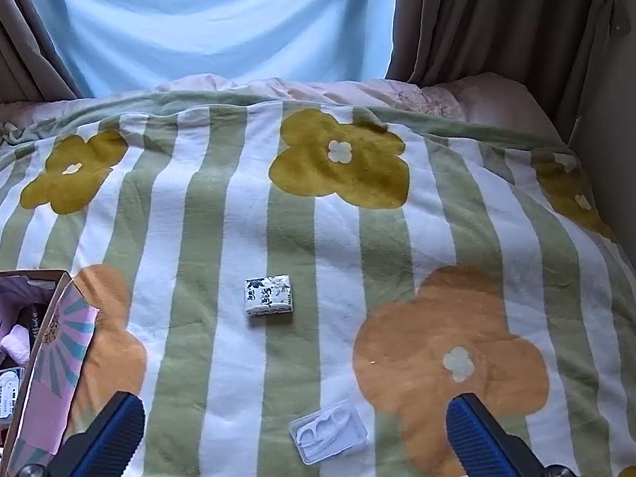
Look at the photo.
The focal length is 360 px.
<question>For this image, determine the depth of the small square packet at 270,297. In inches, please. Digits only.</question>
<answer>18.6</answer>
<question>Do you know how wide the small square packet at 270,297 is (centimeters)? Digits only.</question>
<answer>6.3</answer>
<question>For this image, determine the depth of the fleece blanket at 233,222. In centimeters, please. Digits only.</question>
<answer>53.7</answer>
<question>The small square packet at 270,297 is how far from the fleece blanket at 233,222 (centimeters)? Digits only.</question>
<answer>14.3</answer>
